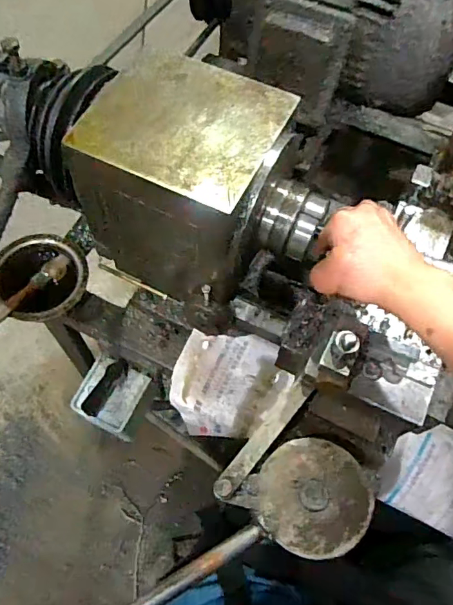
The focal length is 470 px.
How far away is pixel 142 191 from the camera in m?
0.431

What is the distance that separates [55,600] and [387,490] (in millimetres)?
953

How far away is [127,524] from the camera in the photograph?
1193 millimetres

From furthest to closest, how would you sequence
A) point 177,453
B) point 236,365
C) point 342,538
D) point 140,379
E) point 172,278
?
1. point 177,453
2. point 140,379
3. point 236,365
4. point 172,278
5. point 342,538

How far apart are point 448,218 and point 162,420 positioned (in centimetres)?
71.1

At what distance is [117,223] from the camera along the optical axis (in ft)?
1.662

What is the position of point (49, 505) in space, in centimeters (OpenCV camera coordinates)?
(-47.9, 54.9, 121.1)

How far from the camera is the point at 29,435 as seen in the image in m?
1.294

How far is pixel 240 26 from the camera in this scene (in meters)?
0.673

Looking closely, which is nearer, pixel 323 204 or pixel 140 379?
pixel 323 204

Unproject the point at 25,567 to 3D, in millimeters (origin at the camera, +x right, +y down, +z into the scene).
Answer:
(-520, 685, 1151)

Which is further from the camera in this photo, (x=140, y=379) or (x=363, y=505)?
(x=140, y=379)

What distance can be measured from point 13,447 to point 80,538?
0.316 m

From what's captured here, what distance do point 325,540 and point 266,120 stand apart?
37.6 cm

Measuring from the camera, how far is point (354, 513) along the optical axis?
412mm

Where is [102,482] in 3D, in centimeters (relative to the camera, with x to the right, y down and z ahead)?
(-33.9, 49.2, 123.5)

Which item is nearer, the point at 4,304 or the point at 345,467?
the point at 345,467

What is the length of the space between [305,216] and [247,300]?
0.435ft

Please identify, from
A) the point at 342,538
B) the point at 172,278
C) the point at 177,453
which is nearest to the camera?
the point at 342,538

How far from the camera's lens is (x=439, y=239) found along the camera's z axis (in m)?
0.571

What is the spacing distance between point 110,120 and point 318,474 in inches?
14.97

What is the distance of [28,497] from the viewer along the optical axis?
1.228 m

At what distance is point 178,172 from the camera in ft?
1.352
